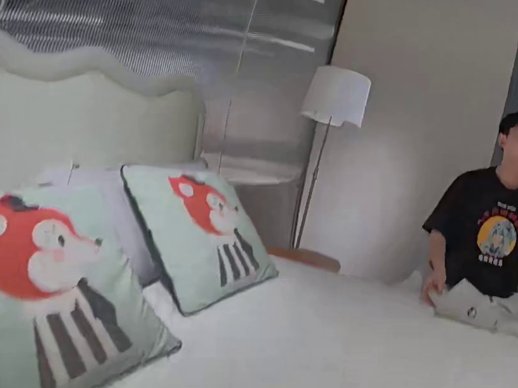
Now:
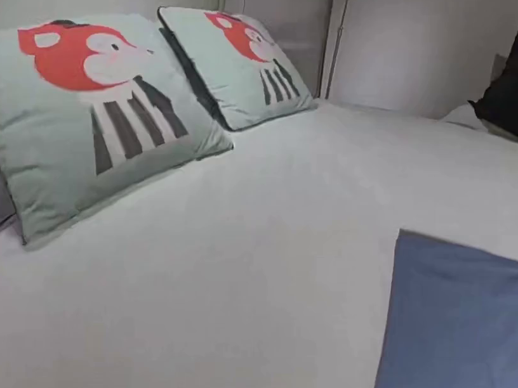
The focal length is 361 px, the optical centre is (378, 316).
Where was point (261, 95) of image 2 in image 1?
[216, 275]
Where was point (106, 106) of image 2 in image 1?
[48, 319]
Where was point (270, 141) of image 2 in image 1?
[219, 334]
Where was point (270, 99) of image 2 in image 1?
[226, 277]
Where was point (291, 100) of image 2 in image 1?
[249, 275]
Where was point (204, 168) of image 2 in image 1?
[149, 376]
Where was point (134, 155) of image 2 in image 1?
[77, 375]
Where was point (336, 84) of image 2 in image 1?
[310, 223]
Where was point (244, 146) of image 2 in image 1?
[192, 341]
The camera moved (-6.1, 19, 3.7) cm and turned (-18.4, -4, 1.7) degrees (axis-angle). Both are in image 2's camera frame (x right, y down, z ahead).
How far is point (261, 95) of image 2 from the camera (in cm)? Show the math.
Match in image 1: (216, 275)
Lens distortion: too large to triangulate
Depth ~ 75.1 cm
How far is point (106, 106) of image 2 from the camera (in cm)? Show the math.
Match in image 1: (48, 319)
Lens distortion: too large to triangulate
Depth ~ 35.7 cm
